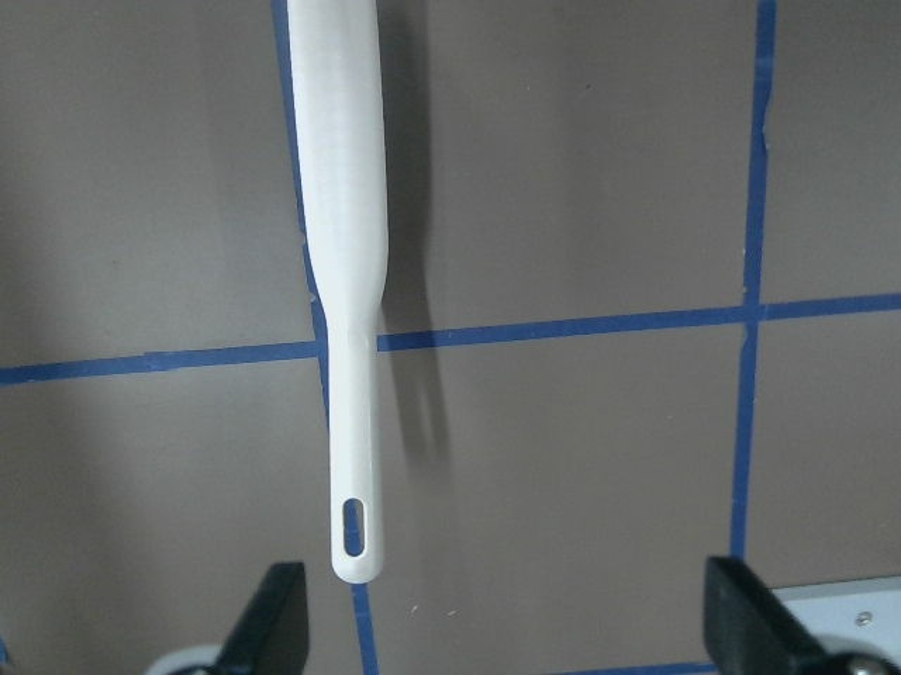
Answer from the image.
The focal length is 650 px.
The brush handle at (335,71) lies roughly 0.223 metres from the fingertips.
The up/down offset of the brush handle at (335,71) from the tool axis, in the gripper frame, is 0.163 metres up.
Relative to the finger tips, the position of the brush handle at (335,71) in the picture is higher.
